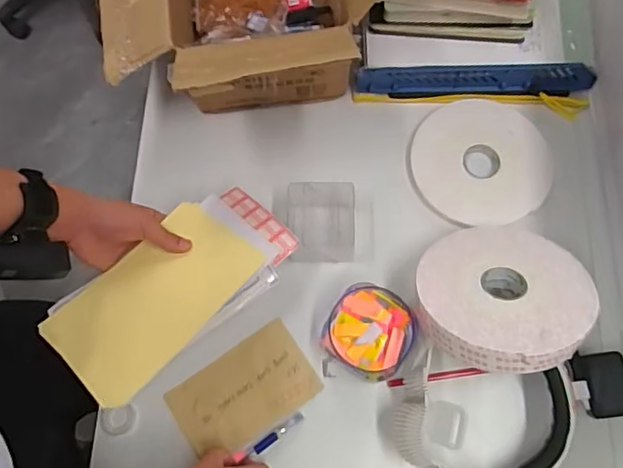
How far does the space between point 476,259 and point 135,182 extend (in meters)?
0.460

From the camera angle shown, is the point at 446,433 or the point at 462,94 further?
the point at 462,94

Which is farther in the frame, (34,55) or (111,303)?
(34,55)

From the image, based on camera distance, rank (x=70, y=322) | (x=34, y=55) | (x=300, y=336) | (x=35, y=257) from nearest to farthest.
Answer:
(x=35, y=257) < (x=70, y=322) < (x=300, y=336) < (x=34, y=55)

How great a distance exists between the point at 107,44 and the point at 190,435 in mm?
472

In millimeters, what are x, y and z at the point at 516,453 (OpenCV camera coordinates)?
(230, 246, 608)

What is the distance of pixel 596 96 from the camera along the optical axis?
2.350 ft

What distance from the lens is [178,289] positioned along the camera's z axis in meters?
0.579

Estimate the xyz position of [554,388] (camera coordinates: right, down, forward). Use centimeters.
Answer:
(26.3, 16.7, 58.7)

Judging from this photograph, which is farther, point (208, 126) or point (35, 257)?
point (208, 126)

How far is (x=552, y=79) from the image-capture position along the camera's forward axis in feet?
2.345

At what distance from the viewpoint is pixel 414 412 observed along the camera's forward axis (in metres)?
0.565

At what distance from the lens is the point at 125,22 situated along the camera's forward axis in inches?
25.74

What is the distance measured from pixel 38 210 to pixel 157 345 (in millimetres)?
174

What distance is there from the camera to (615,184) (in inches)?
27.21

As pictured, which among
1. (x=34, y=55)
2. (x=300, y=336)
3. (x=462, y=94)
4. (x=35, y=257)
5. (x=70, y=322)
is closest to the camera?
(x=35, y=257)

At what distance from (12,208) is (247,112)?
361 millimetres

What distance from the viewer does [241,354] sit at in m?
0.652

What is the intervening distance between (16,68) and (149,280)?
1292 millimetres

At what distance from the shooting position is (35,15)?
5.160 feet

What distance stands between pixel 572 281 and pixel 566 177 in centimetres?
18.0

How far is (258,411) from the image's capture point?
64.1cm

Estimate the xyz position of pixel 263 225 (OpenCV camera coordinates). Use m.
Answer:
(-0.054, -0.010, 0.615)
